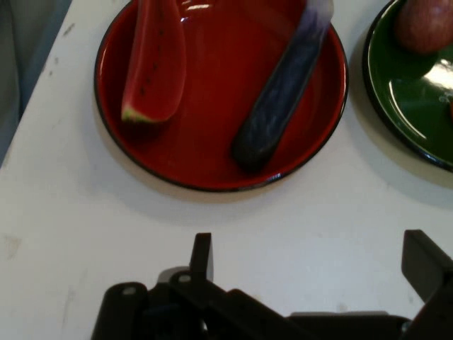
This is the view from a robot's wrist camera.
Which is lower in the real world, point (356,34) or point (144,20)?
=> Point (356,34)
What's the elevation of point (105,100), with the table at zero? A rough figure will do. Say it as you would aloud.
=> Three centimetres
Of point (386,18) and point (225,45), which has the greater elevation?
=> Point (386,18)
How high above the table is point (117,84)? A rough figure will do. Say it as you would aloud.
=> Two centimetres
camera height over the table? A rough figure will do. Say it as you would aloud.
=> Thirty-nine centimetres
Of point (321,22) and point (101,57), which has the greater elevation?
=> Point (321,22)
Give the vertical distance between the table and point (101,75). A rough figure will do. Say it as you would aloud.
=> Four centimetres
